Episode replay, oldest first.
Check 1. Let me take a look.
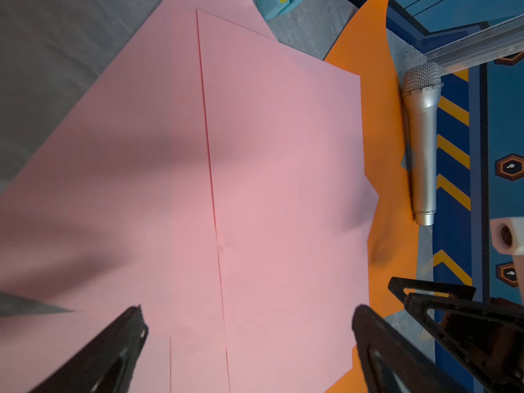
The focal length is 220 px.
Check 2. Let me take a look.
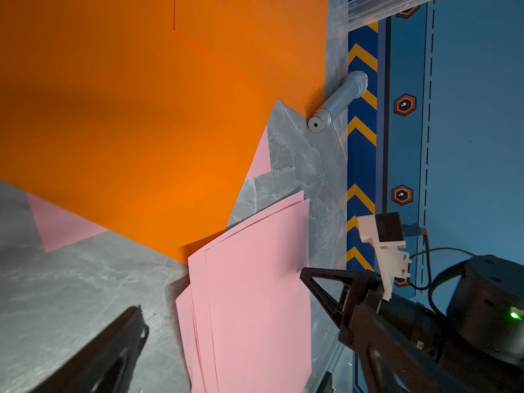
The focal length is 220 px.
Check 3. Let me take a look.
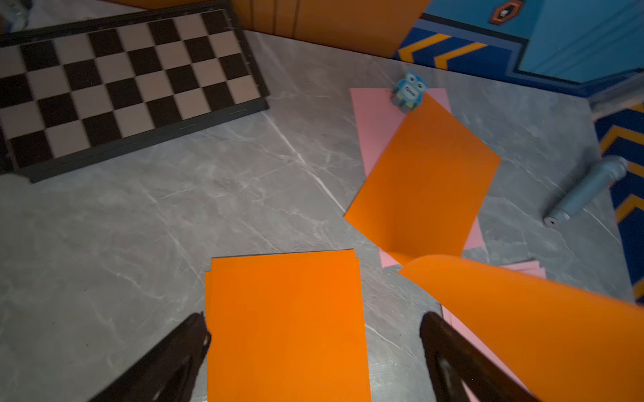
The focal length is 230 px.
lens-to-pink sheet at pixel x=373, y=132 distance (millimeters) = 401
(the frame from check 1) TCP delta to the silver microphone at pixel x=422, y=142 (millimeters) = 257 to the right, 3 up, 261 forward
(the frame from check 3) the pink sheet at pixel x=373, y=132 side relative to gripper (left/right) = right
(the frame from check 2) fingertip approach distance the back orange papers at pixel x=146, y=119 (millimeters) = 89
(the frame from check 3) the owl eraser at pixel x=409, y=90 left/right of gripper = right
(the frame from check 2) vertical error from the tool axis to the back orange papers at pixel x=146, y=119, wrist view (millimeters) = 63 up
